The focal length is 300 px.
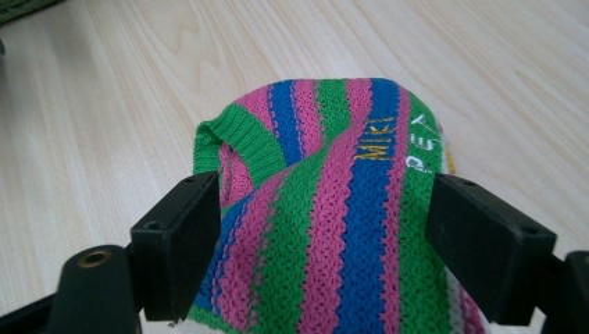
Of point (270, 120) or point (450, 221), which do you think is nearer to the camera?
point (450, 221)

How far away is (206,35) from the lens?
0.748ft

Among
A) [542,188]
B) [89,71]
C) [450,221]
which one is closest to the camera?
[450,221]

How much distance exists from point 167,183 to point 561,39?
0.889ft

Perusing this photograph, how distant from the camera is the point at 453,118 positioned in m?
0.184

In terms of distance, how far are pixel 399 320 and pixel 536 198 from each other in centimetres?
13.5

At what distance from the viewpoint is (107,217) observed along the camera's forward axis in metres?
0.185

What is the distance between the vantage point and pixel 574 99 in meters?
0.181

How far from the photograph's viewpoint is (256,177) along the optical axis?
172mm

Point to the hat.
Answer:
(334, 230)

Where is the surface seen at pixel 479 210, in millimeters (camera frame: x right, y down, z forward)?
(45, 11, 72)

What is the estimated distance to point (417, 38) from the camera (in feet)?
0.681

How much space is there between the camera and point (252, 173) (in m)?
0.174

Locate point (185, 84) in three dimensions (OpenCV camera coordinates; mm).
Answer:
(-77, -59, 214)

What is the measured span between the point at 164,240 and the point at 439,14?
234mm

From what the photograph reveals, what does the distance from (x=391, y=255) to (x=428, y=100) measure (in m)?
0.135

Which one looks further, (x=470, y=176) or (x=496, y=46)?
(x=496, y=46)

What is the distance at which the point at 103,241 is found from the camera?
18.0 cm
